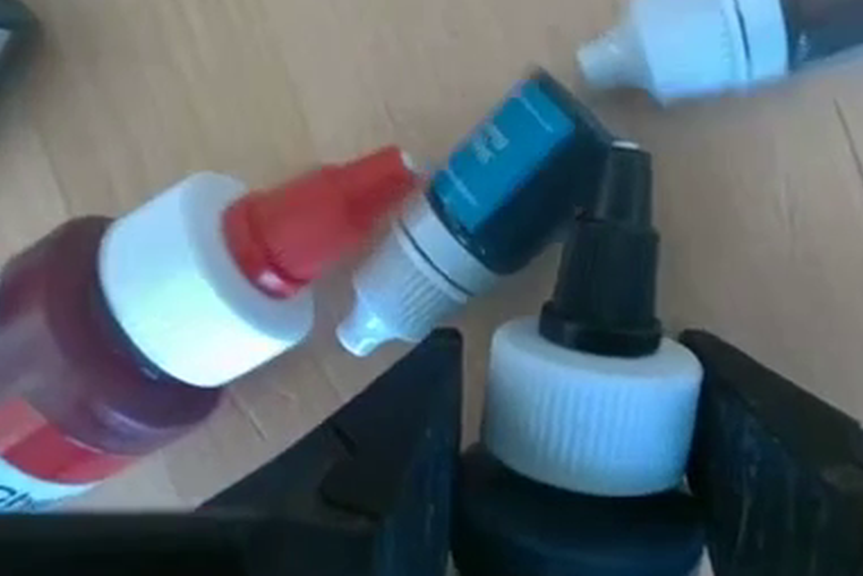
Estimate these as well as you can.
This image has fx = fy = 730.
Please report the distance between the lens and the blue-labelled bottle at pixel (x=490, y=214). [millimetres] 86
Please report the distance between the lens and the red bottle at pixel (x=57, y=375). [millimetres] 83
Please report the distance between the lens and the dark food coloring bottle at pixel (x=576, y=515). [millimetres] 77
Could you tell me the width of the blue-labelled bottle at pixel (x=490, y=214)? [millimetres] 15
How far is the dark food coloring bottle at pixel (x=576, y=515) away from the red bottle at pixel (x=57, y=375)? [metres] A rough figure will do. 0.06
